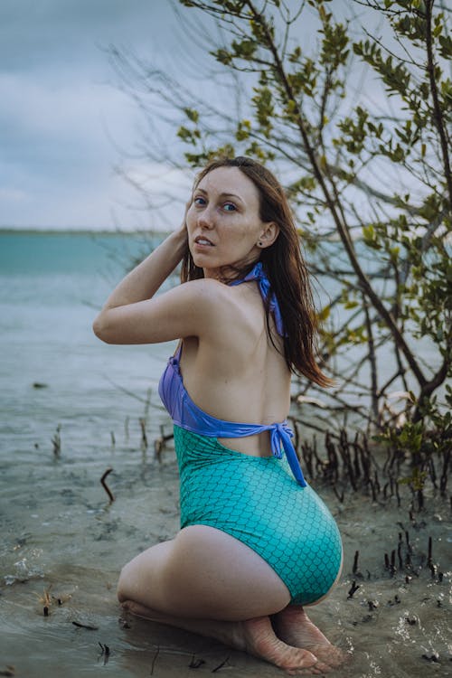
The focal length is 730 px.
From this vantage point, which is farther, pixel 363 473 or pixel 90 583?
pixel 363 473

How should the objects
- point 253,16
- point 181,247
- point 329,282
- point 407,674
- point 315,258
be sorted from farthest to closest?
1. point 329,282
2. point 315,258
3. point 253,16
4. point 181,247
5. point 407,674

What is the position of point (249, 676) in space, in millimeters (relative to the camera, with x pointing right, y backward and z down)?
(81, -2457, 1143)

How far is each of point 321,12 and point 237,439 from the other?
8.61ft

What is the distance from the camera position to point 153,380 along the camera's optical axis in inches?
408

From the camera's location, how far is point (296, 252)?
3.06 m

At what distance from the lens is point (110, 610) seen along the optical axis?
306 centimetres

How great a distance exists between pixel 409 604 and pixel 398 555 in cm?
44

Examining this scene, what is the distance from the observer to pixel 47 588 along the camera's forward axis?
3287 mm

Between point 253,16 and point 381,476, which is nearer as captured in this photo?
point 253,16

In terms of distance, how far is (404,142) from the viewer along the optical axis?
153 inches

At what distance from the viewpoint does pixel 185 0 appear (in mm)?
3975

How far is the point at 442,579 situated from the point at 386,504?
101 centimetres

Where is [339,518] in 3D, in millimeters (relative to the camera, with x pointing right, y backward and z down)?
(665, -4250, 1051)

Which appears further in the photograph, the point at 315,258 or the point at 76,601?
the point at 315,258

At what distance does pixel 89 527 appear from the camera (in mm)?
4180

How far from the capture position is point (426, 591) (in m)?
3.28

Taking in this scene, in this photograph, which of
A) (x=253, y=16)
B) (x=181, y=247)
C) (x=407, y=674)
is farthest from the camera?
(x=253, y=16)

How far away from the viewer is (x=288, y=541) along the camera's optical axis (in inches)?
101

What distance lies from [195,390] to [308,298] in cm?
72

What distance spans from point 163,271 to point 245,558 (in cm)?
123

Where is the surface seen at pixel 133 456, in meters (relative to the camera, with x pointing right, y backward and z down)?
(-0.76, -5.93, 0.96)

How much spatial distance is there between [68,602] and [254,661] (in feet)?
3.08
